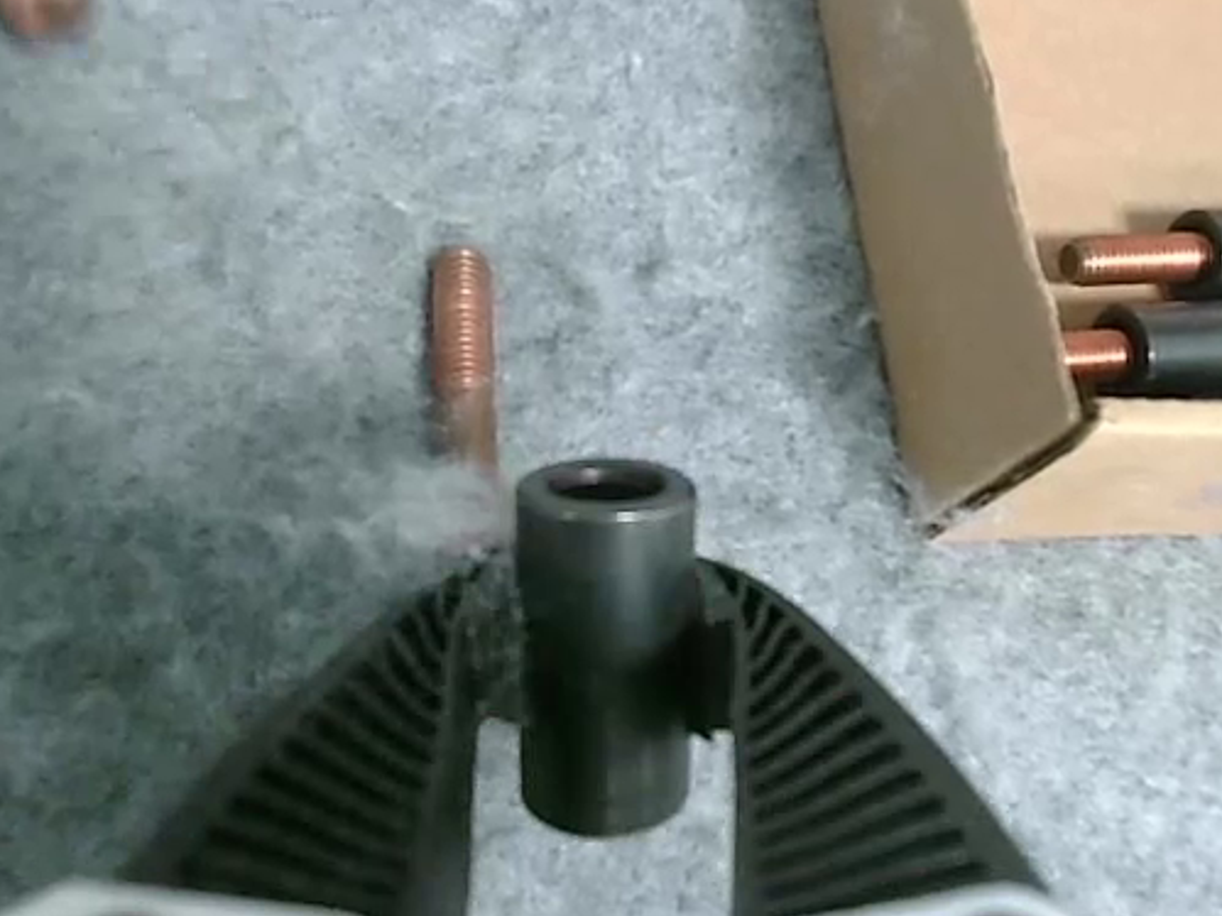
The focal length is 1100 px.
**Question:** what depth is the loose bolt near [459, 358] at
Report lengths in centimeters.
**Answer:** 17.2 centimeters

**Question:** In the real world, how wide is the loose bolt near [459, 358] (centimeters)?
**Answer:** 1.1 centimeters

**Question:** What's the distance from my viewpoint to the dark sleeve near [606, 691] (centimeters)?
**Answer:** 11.4 centimeters

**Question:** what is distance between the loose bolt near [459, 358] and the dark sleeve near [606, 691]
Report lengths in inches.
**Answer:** 2.8 inches

